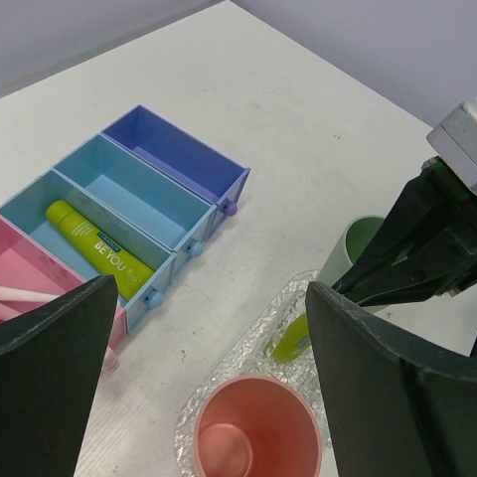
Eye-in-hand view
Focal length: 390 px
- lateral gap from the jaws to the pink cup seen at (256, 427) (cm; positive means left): -3
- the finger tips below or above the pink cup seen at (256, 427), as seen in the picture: above
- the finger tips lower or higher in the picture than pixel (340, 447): higher
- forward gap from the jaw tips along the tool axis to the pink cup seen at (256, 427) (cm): 1
